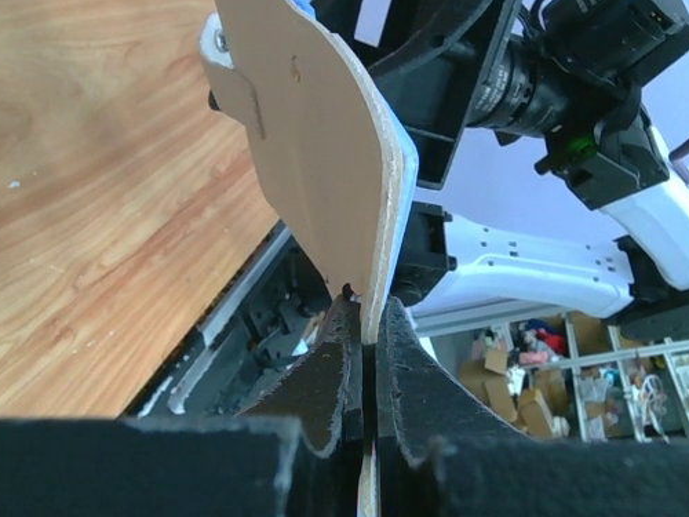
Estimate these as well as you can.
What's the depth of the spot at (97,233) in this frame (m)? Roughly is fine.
about 0.36 metres
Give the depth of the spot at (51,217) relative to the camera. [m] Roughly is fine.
about 0.33 metres
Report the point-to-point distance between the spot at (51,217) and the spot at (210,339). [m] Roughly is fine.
about 0.15 metres
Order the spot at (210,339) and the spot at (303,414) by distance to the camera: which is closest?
the spot at (303,414)
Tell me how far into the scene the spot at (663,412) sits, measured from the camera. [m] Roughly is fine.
about 4.41 metres
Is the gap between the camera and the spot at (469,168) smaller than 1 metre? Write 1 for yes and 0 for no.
1
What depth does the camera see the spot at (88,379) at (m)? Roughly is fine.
about 0.33 metres
